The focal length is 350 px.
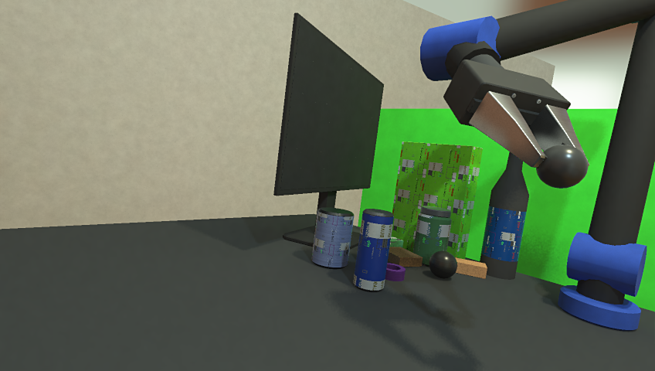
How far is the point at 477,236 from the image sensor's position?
118.6 centimetres

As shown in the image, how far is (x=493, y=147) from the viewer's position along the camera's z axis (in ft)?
3.805

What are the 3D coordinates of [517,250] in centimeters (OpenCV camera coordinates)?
(41.1, 14.1, 76.5)

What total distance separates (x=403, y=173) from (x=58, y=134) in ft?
8.118

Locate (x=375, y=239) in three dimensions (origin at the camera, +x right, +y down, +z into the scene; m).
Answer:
(0.079, 0.088, 0.579)

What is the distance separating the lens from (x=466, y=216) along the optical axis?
82.1cm

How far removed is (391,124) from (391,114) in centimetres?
4.4

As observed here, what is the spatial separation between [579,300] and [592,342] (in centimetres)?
9.7

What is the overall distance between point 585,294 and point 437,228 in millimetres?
279

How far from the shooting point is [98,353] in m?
0.340

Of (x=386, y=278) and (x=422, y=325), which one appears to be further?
(x=386, y=278)

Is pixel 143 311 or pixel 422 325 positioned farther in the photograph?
pixel 422 325

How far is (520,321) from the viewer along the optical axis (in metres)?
0.548

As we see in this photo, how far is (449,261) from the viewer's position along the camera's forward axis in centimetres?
69.3

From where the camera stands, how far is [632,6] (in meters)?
0.585

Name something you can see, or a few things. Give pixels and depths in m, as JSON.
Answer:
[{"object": "bottle", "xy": [505, 222], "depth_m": 0.759}, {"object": "can", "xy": [373, 250], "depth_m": 0.581}, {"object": "ball", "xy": [563, 166], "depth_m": 0.328}]

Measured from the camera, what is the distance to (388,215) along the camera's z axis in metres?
0.581

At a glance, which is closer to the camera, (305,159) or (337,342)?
(337,342)
